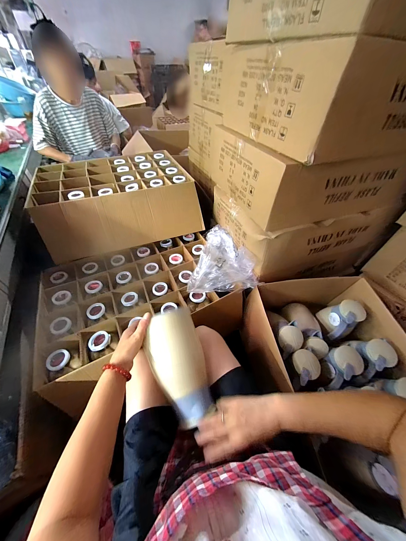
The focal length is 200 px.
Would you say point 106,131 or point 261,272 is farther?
point 106,131

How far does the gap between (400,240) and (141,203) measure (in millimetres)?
1094

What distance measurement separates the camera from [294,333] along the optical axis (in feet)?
2.19

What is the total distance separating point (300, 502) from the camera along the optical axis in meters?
0.20

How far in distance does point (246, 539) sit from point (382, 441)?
24.6cm

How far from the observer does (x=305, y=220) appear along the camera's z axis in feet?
2.30

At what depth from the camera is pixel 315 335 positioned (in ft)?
2.36

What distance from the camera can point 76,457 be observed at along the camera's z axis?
305 mm

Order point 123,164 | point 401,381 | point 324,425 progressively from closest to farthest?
point 324,425
point 401,381
point 123,164

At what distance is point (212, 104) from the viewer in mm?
870

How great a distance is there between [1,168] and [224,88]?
1.10 meters

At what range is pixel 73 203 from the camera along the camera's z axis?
74.9 cm

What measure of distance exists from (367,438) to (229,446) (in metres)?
0.22

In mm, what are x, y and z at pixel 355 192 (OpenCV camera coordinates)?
(519, -264, 688)

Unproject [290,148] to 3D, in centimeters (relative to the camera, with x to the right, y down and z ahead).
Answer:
(22.8, -31.8, 52.8)

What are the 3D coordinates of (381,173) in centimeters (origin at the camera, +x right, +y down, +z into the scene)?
(59.0, -32.0, 66.6)

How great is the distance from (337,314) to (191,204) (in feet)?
2.45

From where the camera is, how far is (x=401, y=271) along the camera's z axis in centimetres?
88.9

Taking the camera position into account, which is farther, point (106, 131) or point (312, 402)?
point (106, 131)

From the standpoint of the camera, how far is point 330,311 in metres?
0.82

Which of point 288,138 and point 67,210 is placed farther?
point 67,210

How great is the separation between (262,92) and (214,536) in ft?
2.88

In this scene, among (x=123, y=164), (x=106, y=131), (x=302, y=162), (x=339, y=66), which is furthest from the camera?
(x=106, y=131)
